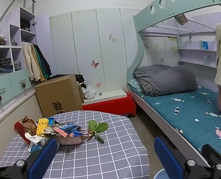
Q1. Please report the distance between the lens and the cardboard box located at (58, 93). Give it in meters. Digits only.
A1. 1.17

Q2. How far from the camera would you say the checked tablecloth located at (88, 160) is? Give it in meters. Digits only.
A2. 0.30

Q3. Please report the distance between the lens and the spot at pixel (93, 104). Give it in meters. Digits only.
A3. 1.65

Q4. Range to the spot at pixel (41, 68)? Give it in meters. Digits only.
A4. 1.31

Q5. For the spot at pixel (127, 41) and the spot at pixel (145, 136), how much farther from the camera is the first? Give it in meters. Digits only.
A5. 0.52

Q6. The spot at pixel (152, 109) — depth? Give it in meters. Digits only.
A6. 1.19

